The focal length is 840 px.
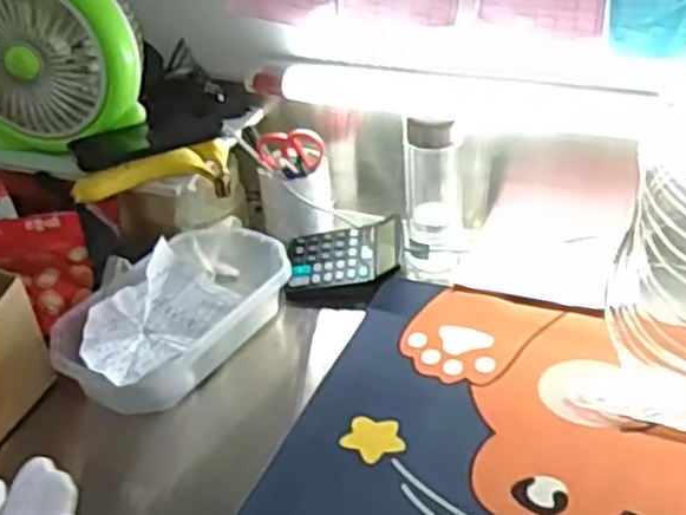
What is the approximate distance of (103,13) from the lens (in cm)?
91.9

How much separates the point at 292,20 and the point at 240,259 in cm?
29.2

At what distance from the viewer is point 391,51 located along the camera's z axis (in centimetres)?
98.0

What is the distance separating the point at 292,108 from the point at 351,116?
82 mm

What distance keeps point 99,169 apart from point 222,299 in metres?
0.196

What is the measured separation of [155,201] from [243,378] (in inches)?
10.85

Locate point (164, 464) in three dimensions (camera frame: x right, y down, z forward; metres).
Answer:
(-0.180, 0.209, 0.857)

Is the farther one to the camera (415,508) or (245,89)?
(245,89)

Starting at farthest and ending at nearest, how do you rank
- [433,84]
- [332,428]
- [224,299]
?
[433,84] > [224,299] > [332,428]

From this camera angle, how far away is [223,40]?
106.5 cm

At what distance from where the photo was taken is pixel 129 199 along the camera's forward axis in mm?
1097

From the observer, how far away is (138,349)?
81.8cm

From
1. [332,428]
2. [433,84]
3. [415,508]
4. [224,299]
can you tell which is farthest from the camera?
[433,84]

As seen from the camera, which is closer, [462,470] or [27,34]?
[462,470]

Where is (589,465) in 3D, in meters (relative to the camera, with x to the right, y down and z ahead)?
(0.216, 0.182, 0.733)

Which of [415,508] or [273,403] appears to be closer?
[415,508]

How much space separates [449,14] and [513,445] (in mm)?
472

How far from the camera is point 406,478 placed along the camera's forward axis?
2.432ft

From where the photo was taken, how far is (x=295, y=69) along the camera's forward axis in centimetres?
102.7

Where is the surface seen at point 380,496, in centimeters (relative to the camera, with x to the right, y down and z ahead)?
(3.3, 20.7, 72.9)

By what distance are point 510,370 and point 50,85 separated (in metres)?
0.595

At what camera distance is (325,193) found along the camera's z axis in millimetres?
1081

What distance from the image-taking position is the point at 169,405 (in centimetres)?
83.4
